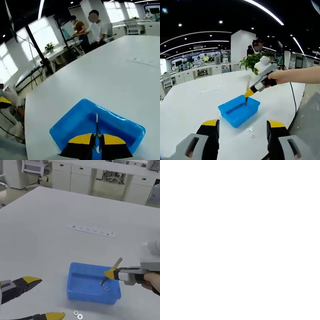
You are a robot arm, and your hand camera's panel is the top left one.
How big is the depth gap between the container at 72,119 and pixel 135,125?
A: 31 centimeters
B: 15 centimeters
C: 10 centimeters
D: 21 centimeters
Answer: C
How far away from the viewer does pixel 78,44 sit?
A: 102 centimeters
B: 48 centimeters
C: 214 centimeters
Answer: C
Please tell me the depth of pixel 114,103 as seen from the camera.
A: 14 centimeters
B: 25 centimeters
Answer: B
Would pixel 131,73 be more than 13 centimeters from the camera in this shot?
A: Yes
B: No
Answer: A
